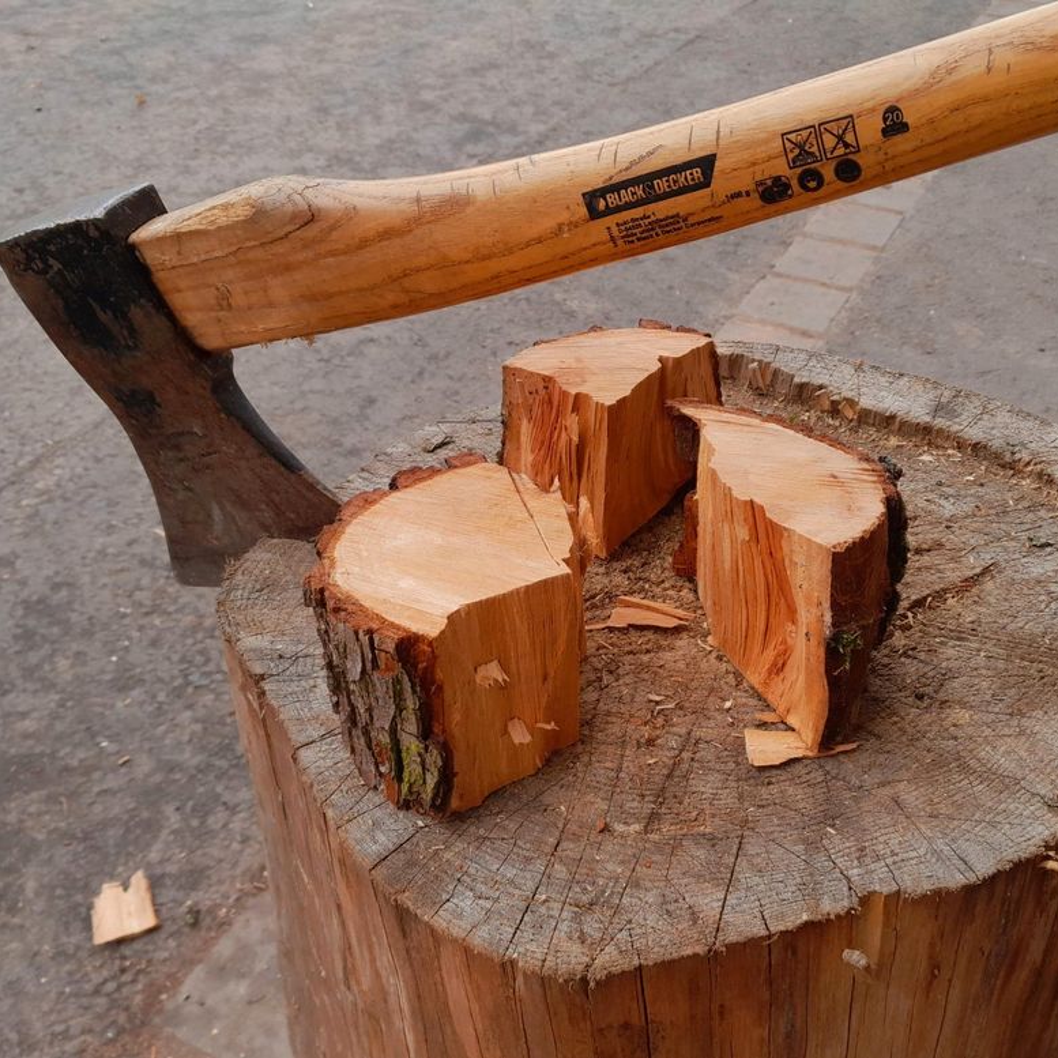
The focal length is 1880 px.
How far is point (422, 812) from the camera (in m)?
0.921
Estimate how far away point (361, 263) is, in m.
1.028
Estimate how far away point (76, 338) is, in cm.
105.7
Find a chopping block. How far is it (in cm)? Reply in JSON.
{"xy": [784, 854], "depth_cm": 89.4}
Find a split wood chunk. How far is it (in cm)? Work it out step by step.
Pixel: (452, 632)
Opposite edges: (447, 812), (455, 469)
Size in the image = sqrt((455 - 447)^2 + (812 - 469)^2) = 343 px
Actual size: about 16.8 cm
Distance = focal length * actual size / size in the image = 1880 * 16.8 / 343 = 92.1 cm
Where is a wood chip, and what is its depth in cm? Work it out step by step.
Pixel: (784, 748)
Opposite edges: (745, 745), (857, 748)
Size in the image = sqrt((857 - 745)^2 + (748 - 745)^2) = 112 px
Actual size: about 5.6 cm
Distance = focal length * actual size / size in the image = 1880 * 5.6 / 112 = 94.0 cm
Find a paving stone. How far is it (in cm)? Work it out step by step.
Pixel: (793, 304)
Opposite edges: (742, 301), (840, 307)
Size in the image = sqrt((840 - 742)^2 + (307 - 301)^2) = 98 px
Actual size: about 12.0 cm
Distance = focal length * actual size / size in the image = 1880 * 12.0 / 98 = 230.2 cm
